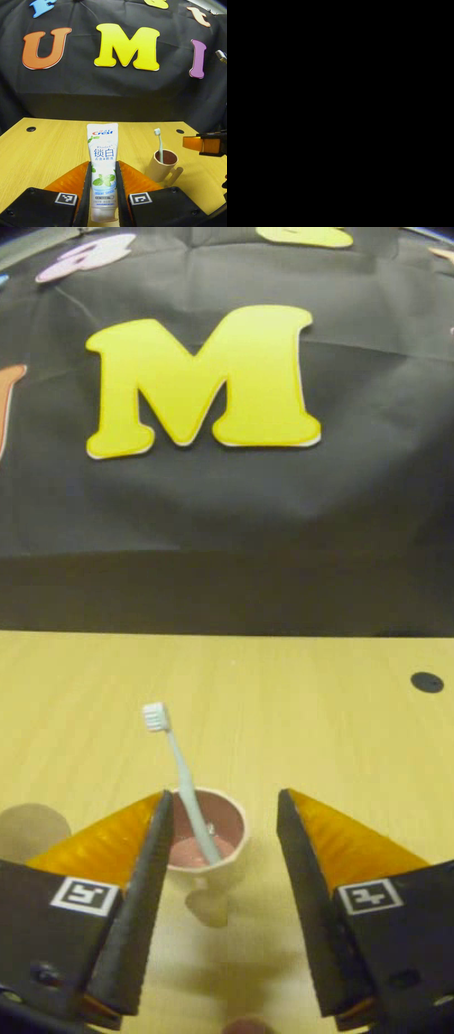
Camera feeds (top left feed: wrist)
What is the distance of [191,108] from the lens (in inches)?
27.29

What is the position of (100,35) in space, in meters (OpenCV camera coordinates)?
(-0.062, -0.458, 0.501)

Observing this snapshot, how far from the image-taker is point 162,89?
63.4 centimetres

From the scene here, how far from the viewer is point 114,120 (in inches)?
26.09

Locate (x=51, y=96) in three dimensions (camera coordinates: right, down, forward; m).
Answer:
(-0.322, -0.101, 0.558)

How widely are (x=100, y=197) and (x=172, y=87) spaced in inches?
27.49

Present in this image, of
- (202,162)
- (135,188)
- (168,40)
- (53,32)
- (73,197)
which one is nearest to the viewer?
(73,197)

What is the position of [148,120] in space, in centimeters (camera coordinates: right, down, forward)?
(20.7, 4.8, 69.6)

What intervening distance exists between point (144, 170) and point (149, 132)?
10.54 inches

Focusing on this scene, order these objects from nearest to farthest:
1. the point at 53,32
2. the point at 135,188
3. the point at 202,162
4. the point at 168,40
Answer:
the point at 135,188, the point at 202,162, the point at 53,32, the point at 168,40

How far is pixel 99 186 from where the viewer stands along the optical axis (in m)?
0.11

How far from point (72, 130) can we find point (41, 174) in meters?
0.29

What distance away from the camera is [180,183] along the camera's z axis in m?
0.26

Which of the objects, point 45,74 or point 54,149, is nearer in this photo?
point 54,149

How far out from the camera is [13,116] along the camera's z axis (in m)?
0.55

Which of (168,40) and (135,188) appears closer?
(135,188)

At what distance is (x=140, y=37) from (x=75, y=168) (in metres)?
0.69

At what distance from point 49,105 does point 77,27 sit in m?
0.52

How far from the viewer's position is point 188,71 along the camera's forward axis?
582 millimetres

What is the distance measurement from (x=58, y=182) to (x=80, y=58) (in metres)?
0.60

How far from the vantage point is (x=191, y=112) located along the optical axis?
0.71 meters

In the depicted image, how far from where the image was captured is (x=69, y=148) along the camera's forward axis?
1.311ft

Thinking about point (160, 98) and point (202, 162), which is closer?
point (202, 162)
